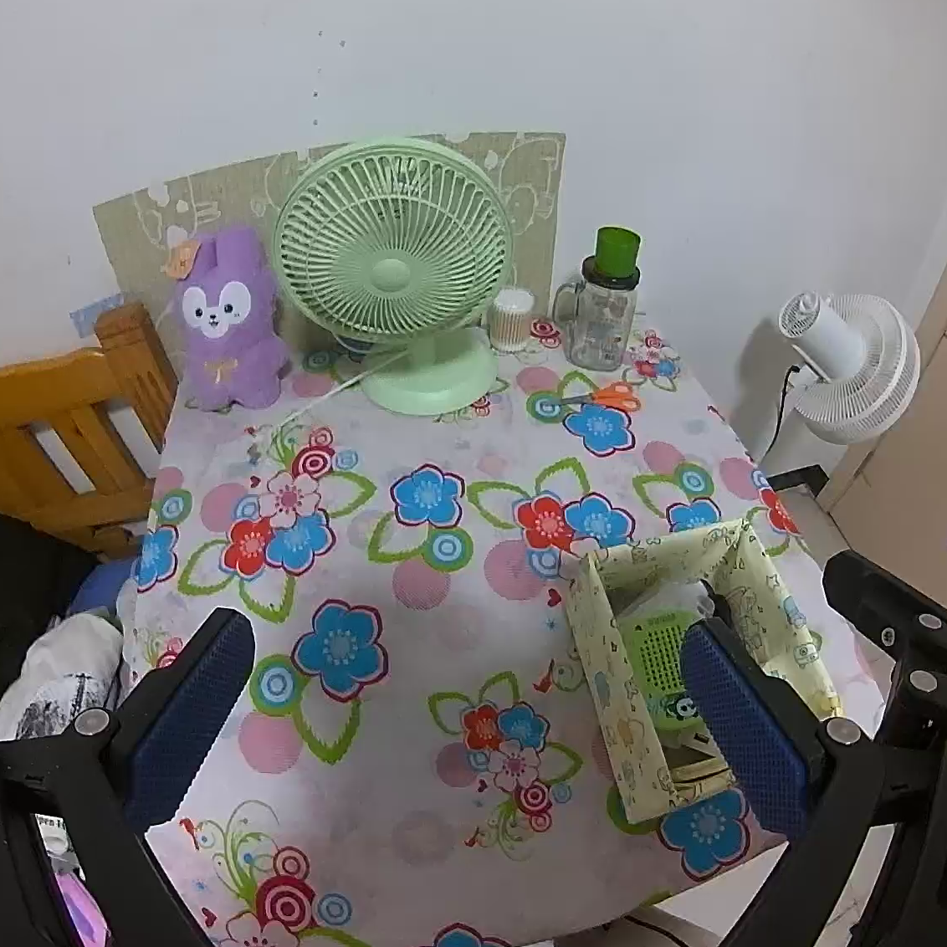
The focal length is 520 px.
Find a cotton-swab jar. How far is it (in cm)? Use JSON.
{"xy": [511, 318], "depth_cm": 65.0}
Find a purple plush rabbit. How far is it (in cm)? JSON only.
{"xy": [229, 322], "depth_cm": 54.2}
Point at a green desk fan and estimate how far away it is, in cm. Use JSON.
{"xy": [392, 259], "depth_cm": 40.6}
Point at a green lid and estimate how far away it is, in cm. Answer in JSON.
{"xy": [617, 252], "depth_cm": 54.0}
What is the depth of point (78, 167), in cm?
40.5
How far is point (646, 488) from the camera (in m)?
0.534
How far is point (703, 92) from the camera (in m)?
0.505
